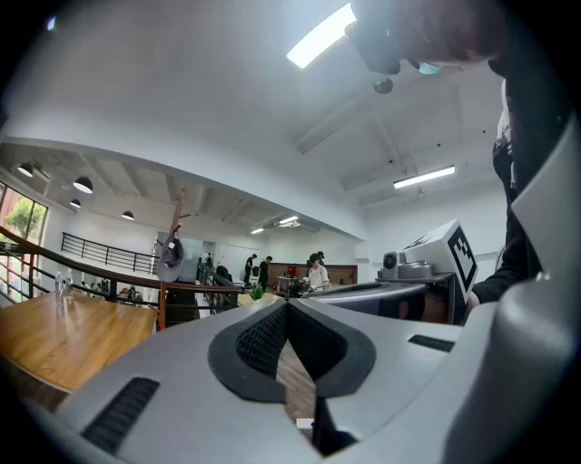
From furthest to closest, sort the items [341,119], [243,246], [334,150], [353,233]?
[243,246] → [353,233] → [334,150] → [341,119]

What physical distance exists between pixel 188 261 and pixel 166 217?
2.18 m

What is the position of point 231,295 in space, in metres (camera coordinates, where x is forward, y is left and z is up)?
(1.432, 0.666, -0.746)

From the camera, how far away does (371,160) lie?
2.46 m

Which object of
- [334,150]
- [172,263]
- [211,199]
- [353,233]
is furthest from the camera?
[211,199]

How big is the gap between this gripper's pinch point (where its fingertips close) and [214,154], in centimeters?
190.9

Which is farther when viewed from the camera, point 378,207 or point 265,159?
point 378,207

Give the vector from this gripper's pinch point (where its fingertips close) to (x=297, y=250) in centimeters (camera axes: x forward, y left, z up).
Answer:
(547.0, -30.6, -73.1)

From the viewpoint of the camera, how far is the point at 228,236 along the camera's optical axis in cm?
582.2

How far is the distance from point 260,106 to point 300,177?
1.37 meters

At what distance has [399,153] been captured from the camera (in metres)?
2.09

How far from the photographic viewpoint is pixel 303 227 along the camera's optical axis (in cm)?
545.7

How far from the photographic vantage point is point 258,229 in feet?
18.90

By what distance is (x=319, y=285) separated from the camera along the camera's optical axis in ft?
7.82

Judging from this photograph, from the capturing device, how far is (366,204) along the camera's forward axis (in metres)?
3.57

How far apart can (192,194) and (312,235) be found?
15.632ft

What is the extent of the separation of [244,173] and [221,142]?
539mm

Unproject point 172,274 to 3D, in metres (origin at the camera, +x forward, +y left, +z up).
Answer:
(0.602, 0.648, -0.236)

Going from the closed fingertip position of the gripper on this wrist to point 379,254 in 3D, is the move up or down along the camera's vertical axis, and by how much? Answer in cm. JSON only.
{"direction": "down", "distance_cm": 57.7}

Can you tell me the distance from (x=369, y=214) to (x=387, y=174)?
4.835 feet

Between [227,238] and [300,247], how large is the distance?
126.72 inches

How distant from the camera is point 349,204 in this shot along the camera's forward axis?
11.003ft

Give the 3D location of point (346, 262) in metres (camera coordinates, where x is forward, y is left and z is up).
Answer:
(4.135, -1.808, -0.986)

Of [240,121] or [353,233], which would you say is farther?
[353,233]

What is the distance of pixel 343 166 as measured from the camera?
109.05 inches

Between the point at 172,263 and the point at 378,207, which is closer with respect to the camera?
the point at 172,263

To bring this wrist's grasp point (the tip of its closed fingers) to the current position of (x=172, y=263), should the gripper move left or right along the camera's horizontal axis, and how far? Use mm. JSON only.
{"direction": "left", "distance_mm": 704}
